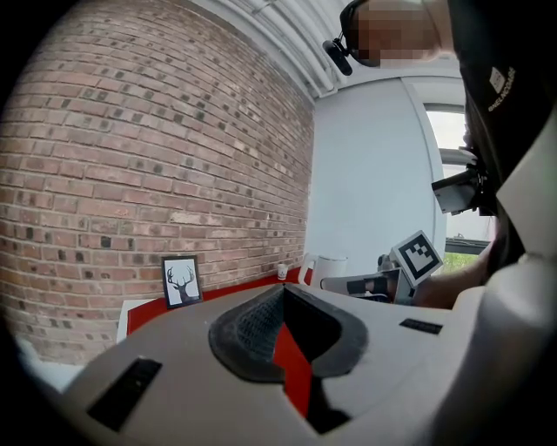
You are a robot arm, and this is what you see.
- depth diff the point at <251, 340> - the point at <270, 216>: -79.5 centimetres
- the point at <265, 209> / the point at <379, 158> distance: 103.2 centimetres
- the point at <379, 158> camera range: 89.4 centimetres
